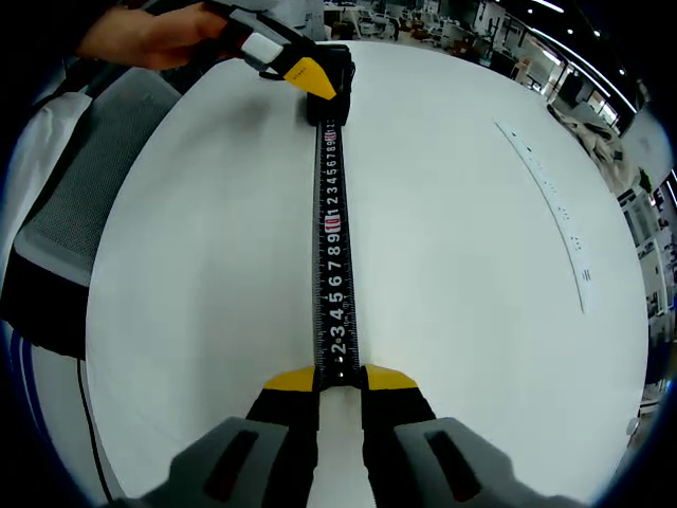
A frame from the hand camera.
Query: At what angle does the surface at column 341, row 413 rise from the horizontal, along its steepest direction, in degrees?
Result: 0
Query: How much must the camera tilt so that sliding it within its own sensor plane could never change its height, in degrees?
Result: 23
